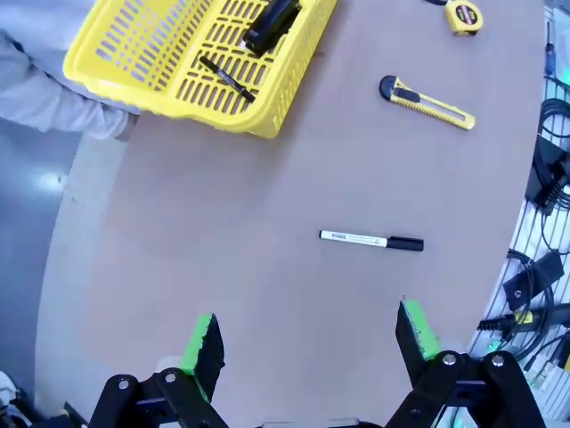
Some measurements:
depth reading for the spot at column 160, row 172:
18.1 in
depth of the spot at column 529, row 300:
18.6 in
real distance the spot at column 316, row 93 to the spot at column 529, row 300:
21.2 in
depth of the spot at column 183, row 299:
17.7 in
